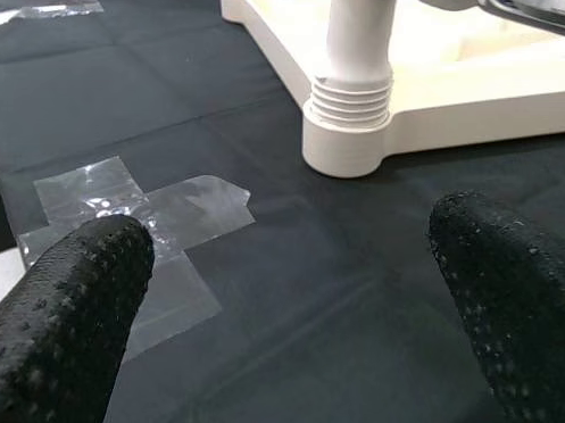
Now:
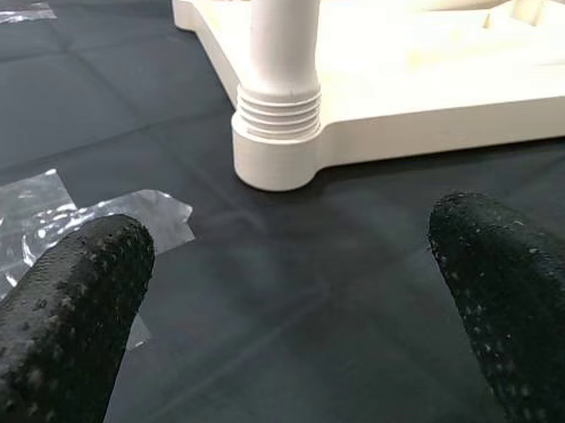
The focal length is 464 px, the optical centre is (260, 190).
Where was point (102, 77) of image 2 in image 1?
[154, 69]
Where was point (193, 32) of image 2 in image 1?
[241, 24]
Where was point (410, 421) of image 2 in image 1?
[473, 392]
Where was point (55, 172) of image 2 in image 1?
[118, 158]
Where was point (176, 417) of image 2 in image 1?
[254, 383]
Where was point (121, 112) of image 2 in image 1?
[174, 101]
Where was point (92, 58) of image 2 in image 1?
[142, 50]
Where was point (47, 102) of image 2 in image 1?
[104, 93]
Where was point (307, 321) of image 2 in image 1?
[369, 299]
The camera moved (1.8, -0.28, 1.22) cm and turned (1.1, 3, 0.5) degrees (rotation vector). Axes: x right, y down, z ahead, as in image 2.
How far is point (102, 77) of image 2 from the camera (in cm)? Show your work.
Match in image 1: (154, 69)
Lens distortion: small
Corrected for the turn = (154, 69) rotated by (-1.1, -3, -0.5) degrees = (128, 78)
Shift in x = 128 - 102 = 26 px
Pixels from centre = 128 - 260 = -132 px
Depth = (focal length × move right - pixels from centre × move ahead) / shift = (464 × 1.8 - (-132) × 1.22) / 26 = (835.2 - (-161.04)) / 26 = 996.24 / 26 = 38.3 cm
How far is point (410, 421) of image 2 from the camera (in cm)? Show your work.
Match in image 1: (473, 392)
Lens distortion: small
Corrected for the turn = (473, 392) rotated by (-1.1, -3, -0.5) degrees = (448, 396)
Shift in x = 448 - 410 = 38 px
Pixels from centre = 448 - 260 = 188 px
Depth = (focal length × move right - pixels from centre × move ahead) / shift = (464 × 1.8 - 188 × 1.22) / 38 = (835.2 - 229.36) / 38 = 605.84 / 38 = 15.9 cm
